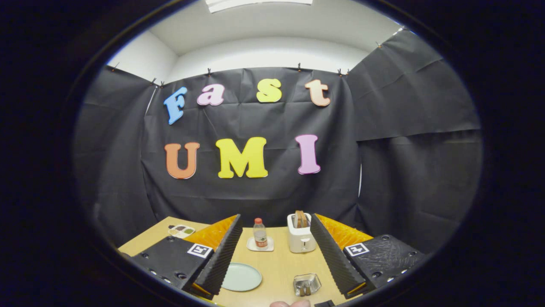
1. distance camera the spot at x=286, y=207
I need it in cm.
87.1 centimetres
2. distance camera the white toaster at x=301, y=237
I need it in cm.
45.4 centimetres
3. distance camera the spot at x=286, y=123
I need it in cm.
91.0 centimetres
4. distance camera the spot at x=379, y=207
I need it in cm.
57.9 centimetres
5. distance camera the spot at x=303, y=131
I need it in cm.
90.9 centimetres
